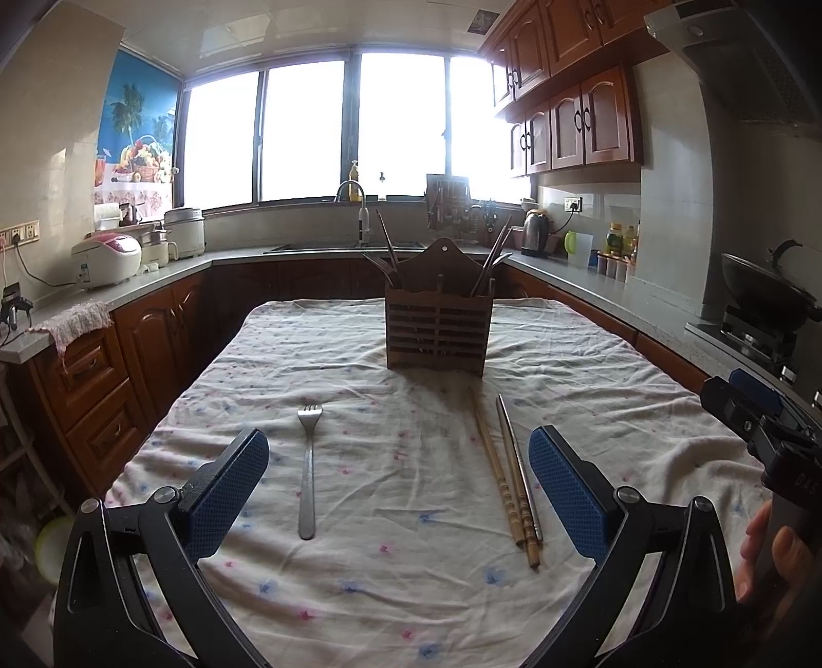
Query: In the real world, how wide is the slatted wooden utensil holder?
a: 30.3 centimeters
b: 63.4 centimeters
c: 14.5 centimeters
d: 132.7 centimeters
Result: c
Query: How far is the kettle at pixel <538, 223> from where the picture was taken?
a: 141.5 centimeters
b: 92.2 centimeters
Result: a
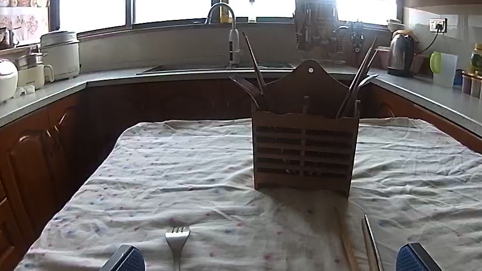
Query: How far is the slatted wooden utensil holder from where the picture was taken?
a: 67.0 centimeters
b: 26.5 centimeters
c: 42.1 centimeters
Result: c
